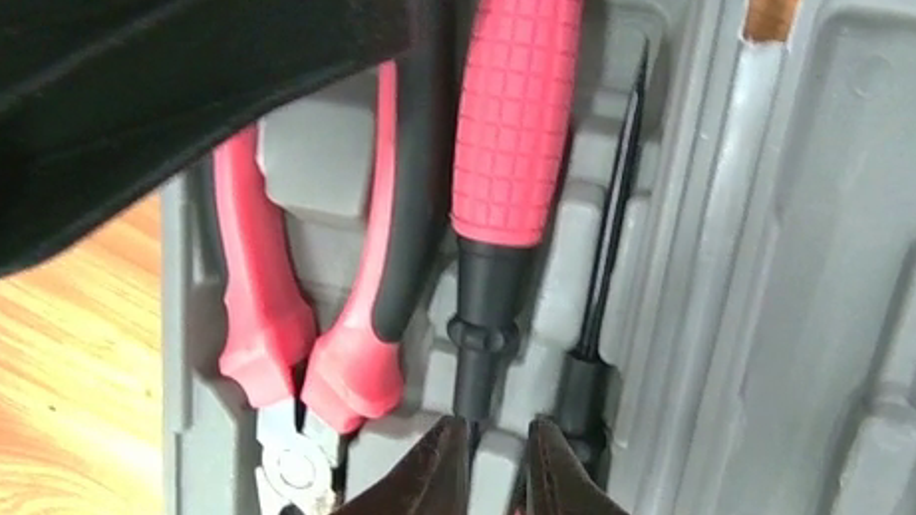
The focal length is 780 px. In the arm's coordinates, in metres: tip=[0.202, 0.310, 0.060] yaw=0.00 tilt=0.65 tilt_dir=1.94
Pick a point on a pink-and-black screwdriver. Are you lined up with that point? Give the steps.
Pink-and-black screwdriver: pixel (517, 88)
Spot straight below the gripper: (538, 386)
Gap right in the image ≈ -0.001 m
Gap up in the image ≈ 0.065 m
Image right, in the arm's axes = (cos(yaw), sin(yaw)) = (cos(0.00), sin(0.00)) = (1.000, 0.000)
Image up, in the arm's axes = (-sin(yaw), cos(yaw)) = (0.000, 1.000)
Move = gap right · image right + gap up · image up = -0.001 · (1.000, 0.000) + 0.065 · (0.000, 1.000) = (-0.001, 0.065) m
Goal = tip + move = (0.202, 0.310) + (-0.001, 0.065) = (0.201, 0.375) m
Distance to move = √((-0.001)² + 0.065²) = 0.065 m
Lined up (within 0.02 m)? 0.065 ≥ 0.02, so no
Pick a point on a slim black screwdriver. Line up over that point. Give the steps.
Slim black screwdriver: pixel (605, 265)
Spot straight below the gripper: (538, 386)
Gap right in the image ≈ 0.015 m
Gap up in the image ≈ 0.030 m
Image right, in the arm's axes = (cos(yaw), sin(yaw)) = (cos(0.00), sin(0.00)) = (1.000, 0.000)
Image up, in the arm's axes = (-sin(yaw), cos(yaw)) = (0.000, 1.000)
Move = gap right · image right + gap up · image up = 0.015 · (1.000, 0.000) + 0.030 · (0.000, 1.000) = (0.015, 0.030) m
Goal = tip + move = (0.202, 0.310) + (0.015, 0.030) = (0.217, 0.340) m
Distance to move = √(0.015² + 0.030²) = 0.034 m
Lined up to begin with (within 0.02 m)? 0.034 ≥ 0.02, so no
